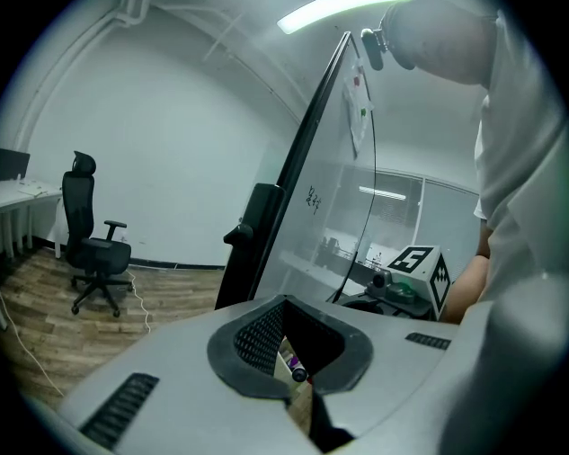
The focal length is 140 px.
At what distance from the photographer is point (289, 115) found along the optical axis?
2.390 meters

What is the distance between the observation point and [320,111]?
6.07 inches

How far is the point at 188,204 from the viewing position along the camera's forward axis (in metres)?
1.607

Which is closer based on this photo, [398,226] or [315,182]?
[315,182]

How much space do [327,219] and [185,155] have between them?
200.0 centimetres

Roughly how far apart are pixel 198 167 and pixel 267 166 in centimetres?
120.5

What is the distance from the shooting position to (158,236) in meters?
1.402

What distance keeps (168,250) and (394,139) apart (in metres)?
3.714

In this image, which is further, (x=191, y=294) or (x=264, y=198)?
(x=191, y=294)

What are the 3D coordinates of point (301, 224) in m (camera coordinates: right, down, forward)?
(0.026, -0.005, 0.201)

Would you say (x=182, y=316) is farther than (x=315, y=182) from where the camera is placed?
Yes

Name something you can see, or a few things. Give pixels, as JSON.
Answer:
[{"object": "office chair", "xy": [99, 254]}]

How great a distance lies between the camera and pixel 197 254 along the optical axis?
186.8 centimetres

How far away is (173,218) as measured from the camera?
1499mm

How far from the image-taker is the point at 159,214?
1358 millimetres

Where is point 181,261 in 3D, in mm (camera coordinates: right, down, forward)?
(-1535, 503, 1692)

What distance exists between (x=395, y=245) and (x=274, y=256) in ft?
6.213

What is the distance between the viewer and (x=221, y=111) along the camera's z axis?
4.962ft
